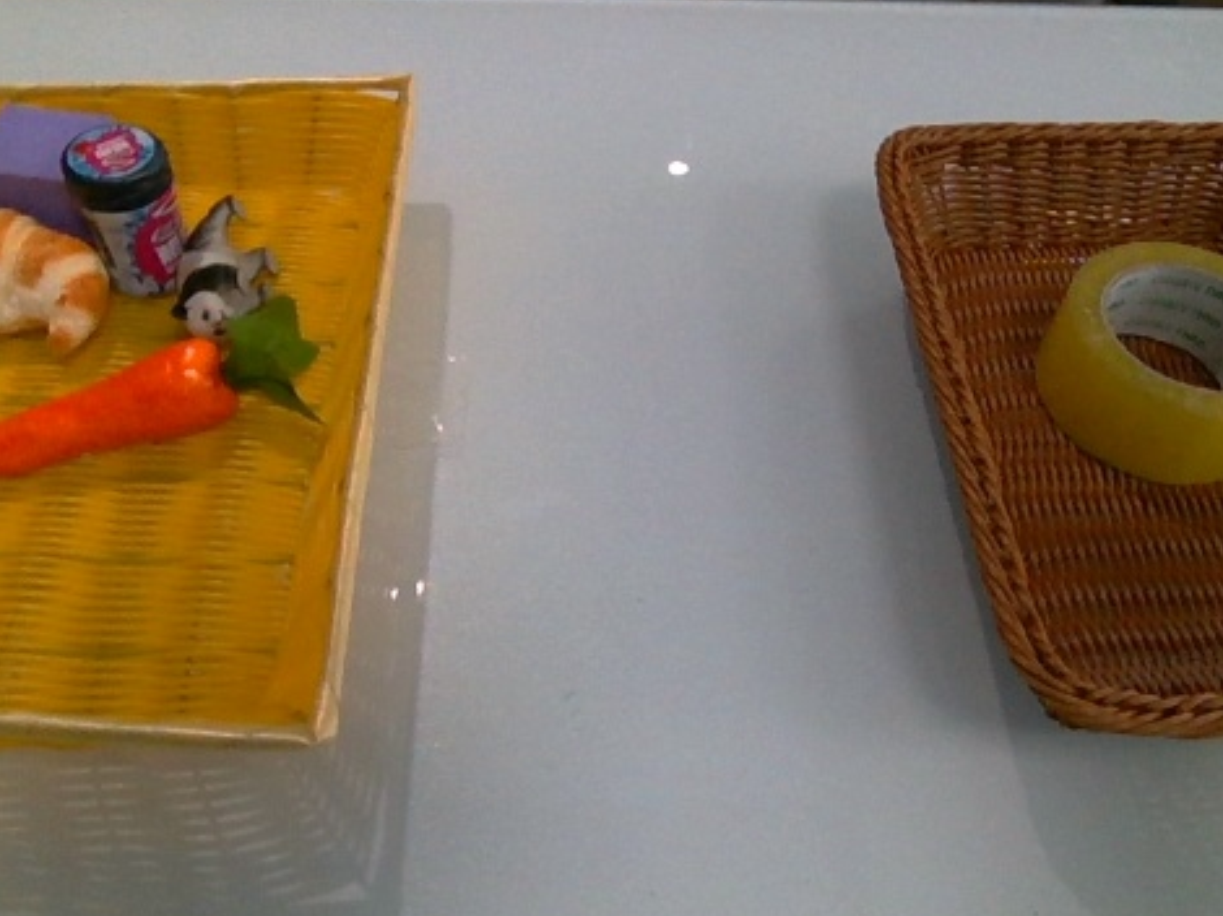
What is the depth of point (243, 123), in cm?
60.4
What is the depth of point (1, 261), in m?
0.514
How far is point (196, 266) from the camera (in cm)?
52.5
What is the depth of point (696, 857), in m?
0.389
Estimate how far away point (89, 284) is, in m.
0.530
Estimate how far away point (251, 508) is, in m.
0.488
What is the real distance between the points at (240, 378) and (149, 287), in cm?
10.2
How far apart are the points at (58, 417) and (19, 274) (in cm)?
9.3
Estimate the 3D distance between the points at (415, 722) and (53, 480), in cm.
21.8
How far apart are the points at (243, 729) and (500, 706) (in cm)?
10.4
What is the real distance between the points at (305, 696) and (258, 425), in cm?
18.1
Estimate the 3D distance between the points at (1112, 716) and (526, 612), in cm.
24.0
